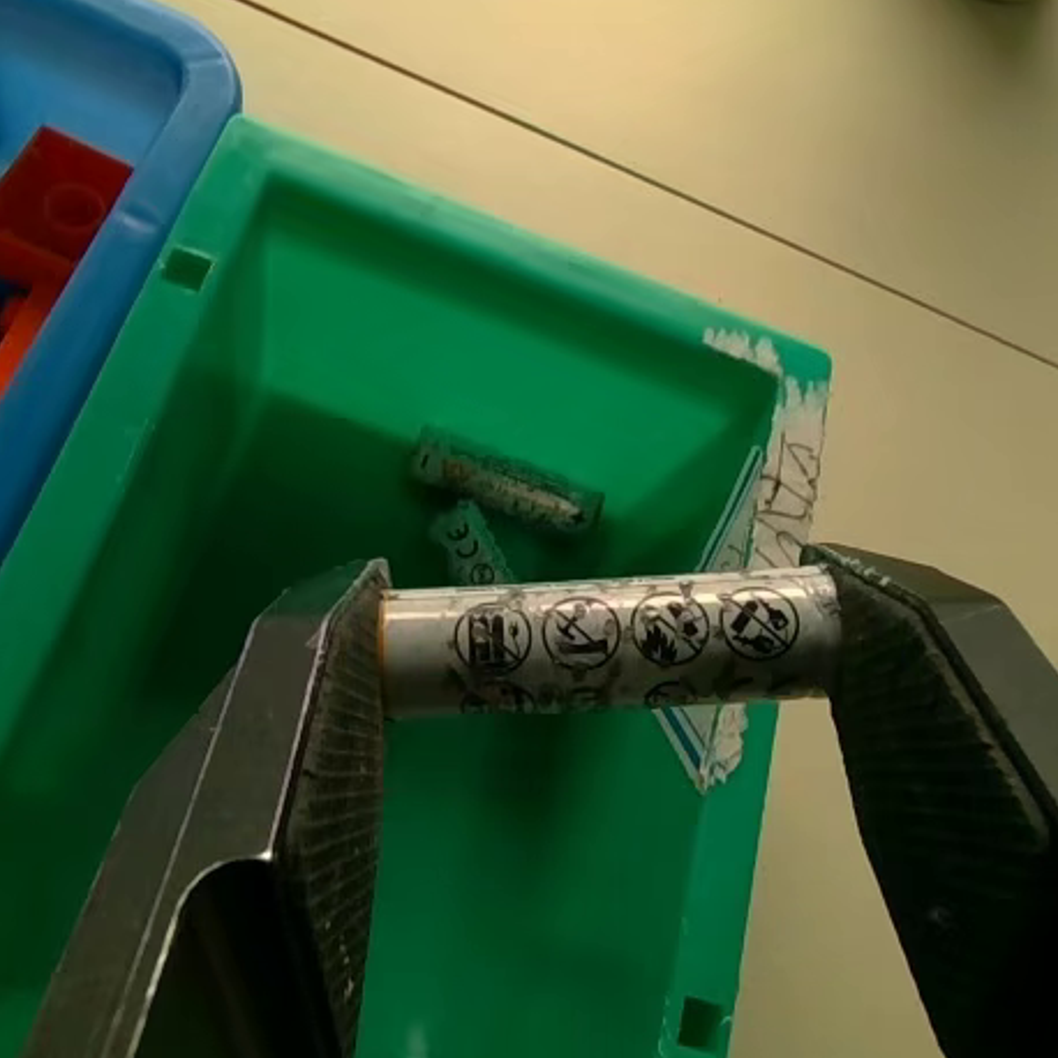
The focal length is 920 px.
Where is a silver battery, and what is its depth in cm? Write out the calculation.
Location: (728, 634)
Opposite edges: (606, 582), (613, 706)
Size in the image = sqrt((613 - 606)^2 + (706 - 582)^2) = 124 px
Actual size: about 1.3 cm
Distance from the camera = focal length * actual size / size in the image = 920 * 1.3 / 124 = 9.6 cm
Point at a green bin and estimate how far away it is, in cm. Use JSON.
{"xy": [326, 310], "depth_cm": 17.7}
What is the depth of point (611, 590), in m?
0.10
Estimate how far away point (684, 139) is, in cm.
28.5
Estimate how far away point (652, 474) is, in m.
0.20
